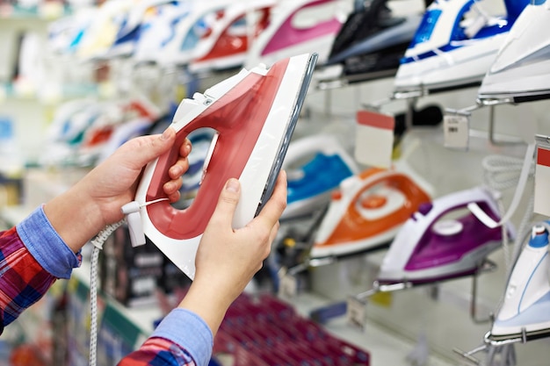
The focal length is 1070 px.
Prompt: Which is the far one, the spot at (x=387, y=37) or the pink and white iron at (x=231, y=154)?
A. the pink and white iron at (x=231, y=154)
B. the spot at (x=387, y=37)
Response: B.

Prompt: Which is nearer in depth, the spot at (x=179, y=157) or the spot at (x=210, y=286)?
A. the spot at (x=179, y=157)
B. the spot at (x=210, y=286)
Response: B.

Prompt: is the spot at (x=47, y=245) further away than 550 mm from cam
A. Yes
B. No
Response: A.

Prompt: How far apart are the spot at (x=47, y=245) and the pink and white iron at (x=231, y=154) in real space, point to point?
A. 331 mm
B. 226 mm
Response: B.

